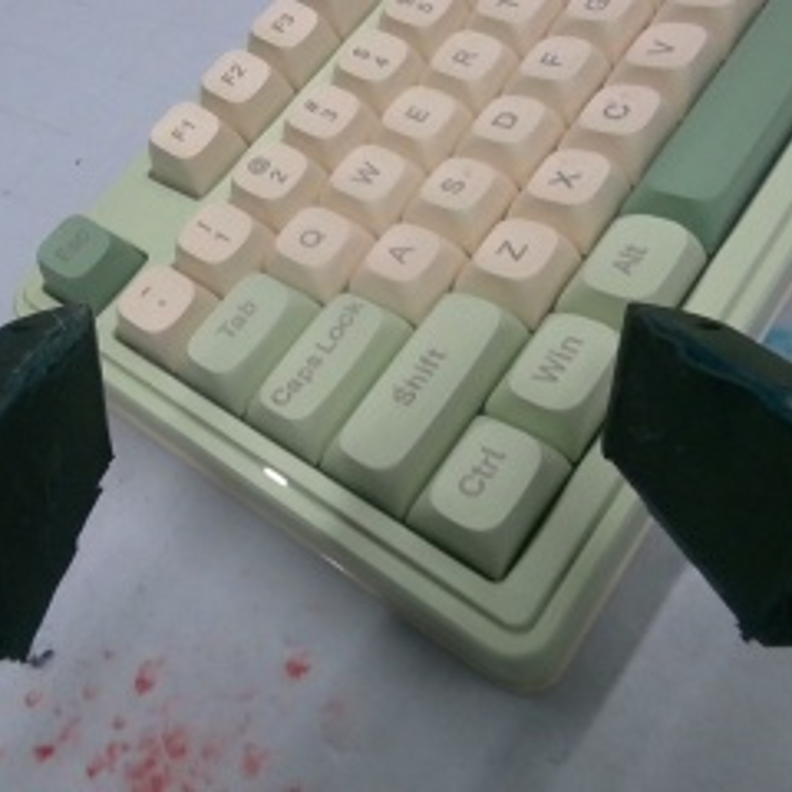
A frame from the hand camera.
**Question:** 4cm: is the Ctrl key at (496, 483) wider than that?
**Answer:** nope

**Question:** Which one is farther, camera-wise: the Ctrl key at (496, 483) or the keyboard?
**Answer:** the keyboard

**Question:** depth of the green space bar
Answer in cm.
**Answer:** 12.9cm

